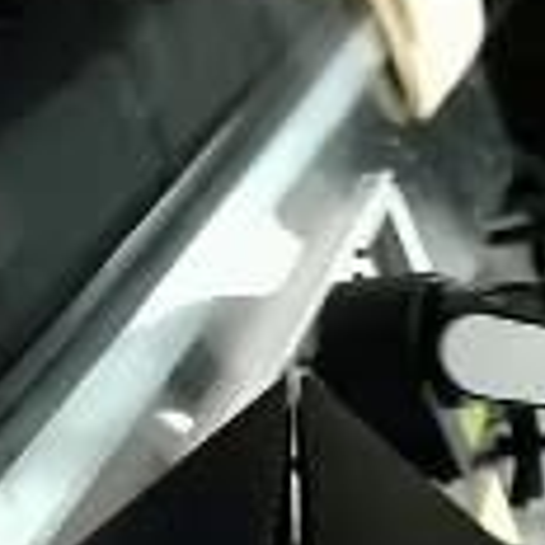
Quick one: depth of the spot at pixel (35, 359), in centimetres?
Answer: The spot at pixel (35, 359) sits about 56.0 centimetres away.
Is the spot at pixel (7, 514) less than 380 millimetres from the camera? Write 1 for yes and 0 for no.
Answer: 0
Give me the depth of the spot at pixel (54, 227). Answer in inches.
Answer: The camera is 23.0 inches from the spot at pixel (54, 227).
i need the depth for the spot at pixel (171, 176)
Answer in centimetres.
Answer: 68.6 centimetres, roughly.
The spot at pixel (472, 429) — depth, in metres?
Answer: 0.774 metres.
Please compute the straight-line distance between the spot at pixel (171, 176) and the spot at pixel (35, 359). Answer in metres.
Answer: ~0.171 metres
